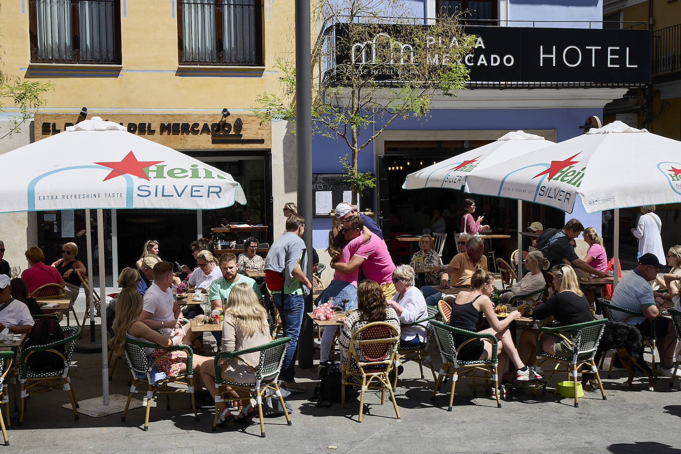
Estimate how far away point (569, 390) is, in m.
7.05
